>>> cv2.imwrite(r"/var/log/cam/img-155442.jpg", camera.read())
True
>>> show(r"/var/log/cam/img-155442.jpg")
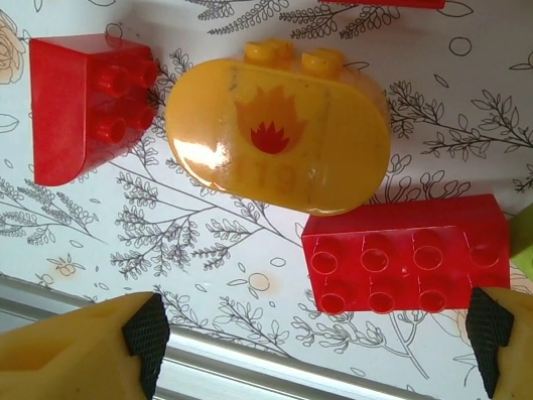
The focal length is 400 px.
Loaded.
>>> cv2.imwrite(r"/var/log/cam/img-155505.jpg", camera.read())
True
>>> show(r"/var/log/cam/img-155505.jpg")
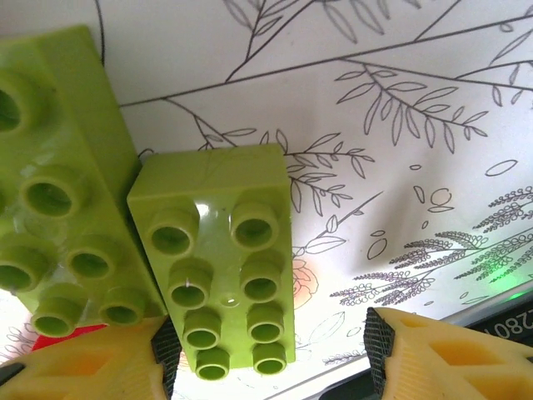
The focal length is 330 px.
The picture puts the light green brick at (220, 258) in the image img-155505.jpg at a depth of 71 millimeters.
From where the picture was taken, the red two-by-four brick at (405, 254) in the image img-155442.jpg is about 124 millimeters away.
